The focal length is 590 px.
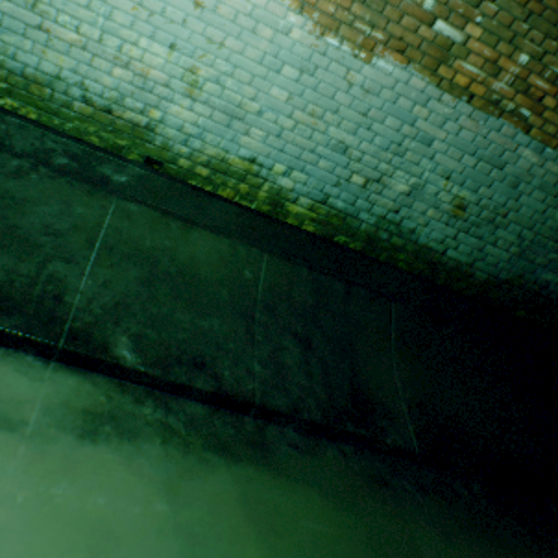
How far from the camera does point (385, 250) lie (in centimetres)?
524

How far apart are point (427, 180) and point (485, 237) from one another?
85cm

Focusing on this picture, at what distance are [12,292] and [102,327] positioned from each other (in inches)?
22.3

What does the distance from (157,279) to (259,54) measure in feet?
5.87

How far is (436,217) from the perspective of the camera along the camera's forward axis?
510 centimetres

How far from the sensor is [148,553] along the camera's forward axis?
307 cm

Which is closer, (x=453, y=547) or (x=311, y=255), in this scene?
(x=453, y=547)

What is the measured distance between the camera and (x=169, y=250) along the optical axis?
4.50 m

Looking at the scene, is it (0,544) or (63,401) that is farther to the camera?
(63,401)

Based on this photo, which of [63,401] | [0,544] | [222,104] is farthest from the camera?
[222,104]

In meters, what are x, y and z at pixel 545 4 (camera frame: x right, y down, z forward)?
(2.01, -2.05, 4.01)

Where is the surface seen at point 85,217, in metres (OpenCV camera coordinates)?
(-1.37, -0.48, 4.30)

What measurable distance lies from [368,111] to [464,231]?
4.92 ft

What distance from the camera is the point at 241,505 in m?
3.52

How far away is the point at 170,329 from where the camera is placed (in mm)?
4125

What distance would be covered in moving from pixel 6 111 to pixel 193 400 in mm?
2397

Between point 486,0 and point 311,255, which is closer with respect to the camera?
point 486,0

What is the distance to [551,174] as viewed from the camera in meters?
4.96

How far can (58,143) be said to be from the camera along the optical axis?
4.28 metres

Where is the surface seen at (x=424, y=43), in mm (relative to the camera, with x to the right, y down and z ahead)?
(1107, -1794, 4176)

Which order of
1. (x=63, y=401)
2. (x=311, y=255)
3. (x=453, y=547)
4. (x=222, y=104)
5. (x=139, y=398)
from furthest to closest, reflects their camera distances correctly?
1. (x=311, y=255)
2. (x=222, y=104)
3. (x=453, y=547)
4. (x=139, y=398)
5. (x=63, y=401)

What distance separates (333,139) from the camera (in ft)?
15.0

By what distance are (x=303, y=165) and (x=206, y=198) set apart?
2.70ft
